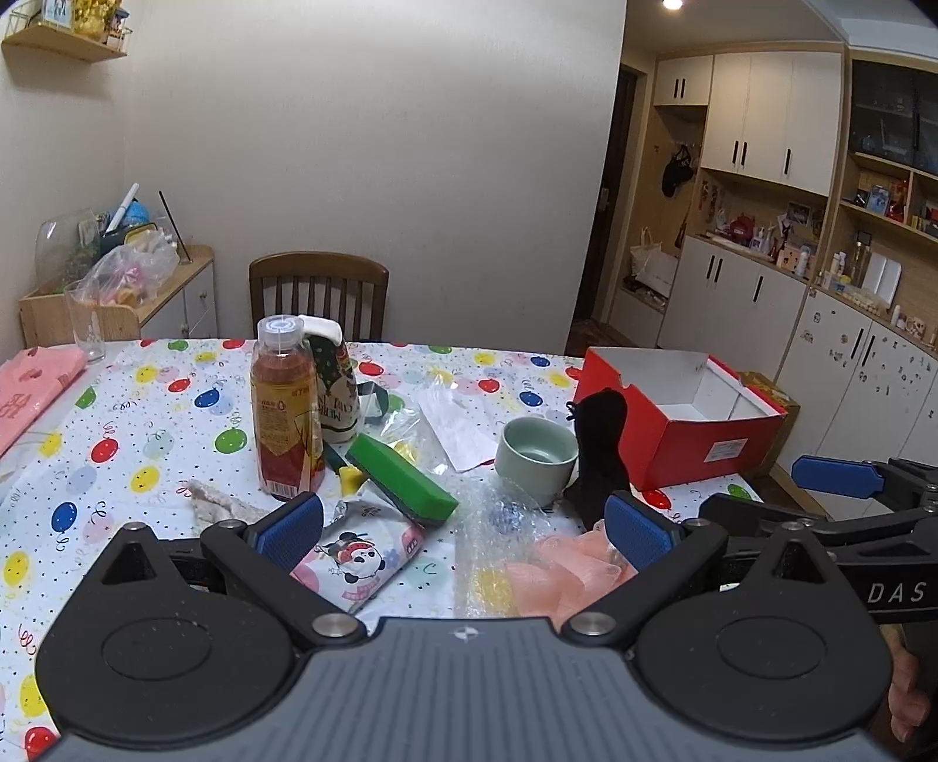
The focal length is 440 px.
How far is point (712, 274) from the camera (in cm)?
215.8
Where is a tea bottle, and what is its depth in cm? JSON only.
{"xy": [284, 410], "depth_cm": 37.0}
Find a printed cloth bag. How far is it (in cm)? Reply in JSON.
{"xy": [333, 381], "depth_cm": 46.3}
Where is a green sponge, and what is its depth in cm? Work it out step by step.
Location: (402, 478)
Edge pixels: (351, 443), (446, 519)
Size in the image = √((446 - 351)² + (519 - 443)²) = 122 px
Actual size ≈ 11.8 cm
Depth = focal length × actual size / size in the image = 440 × 11.8 / 122 = 42.6 cm
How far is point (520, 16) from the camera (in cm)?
99.0
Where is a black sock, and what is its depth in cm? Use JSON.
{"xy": [600, 451], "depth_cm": 46.8}
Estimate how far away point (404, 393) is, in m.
0.636
